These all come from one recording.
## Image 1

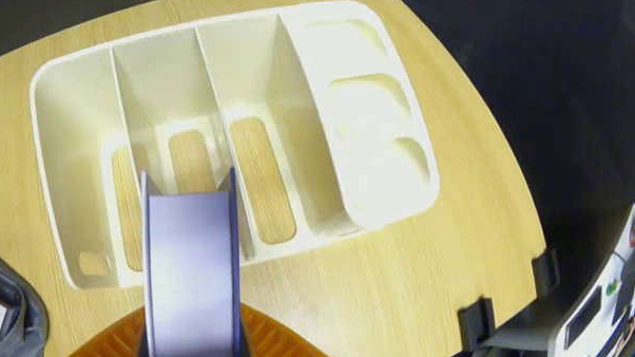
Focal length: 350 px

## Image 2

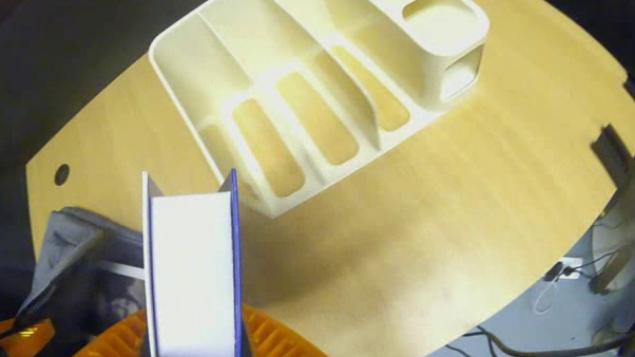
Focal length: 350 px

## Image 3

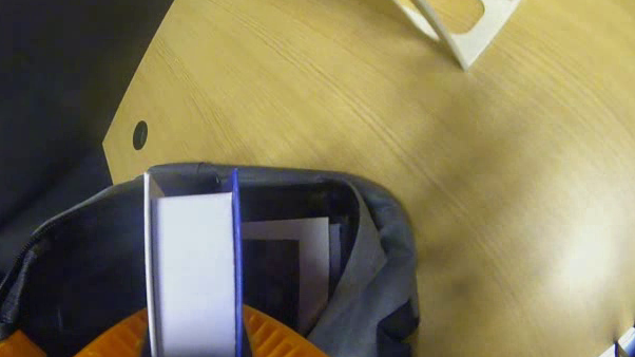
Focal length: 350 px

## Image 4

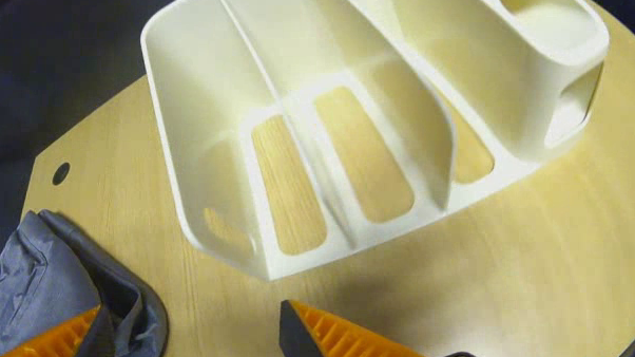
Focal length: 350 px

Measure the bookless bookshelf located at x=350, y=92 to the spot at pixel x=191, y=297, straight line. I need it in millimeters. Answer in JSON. {"answer_mm": 296}
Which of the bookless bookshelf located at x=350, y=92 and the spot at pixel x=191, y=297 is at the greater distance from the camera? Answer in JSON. {"answer": "bookless bookshelf located at x=350, y=92"}
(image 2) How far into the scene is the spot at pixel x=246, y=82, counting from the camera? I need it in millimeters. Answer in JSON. {"answer_mm": 484}
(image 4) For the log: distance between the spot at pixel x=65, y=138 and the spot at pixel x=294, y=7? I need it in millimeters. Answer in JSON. {"answer_mm": 618}
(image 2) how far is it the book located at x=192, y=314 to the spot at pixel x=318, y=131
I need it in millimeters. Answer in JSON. {"answer_mm": 374}
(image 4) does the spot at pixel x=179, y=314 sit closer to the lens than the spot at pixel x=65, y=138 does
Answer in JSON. {"answer": true}
